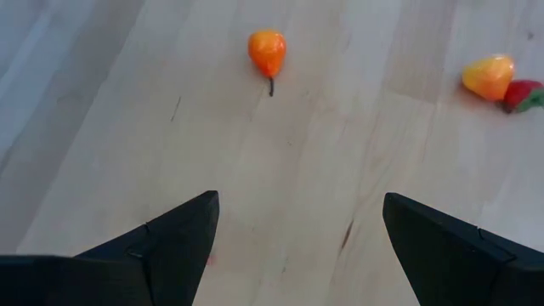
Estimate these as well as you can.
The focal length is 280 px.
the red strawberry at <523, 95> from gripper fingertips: 21.4 centimetres
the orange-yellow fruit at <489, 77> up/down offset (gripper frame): Up: 4.1 centimetres
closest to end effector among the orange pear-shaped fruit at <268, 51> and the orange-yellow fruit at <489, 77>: The orange pear-shaped fruit
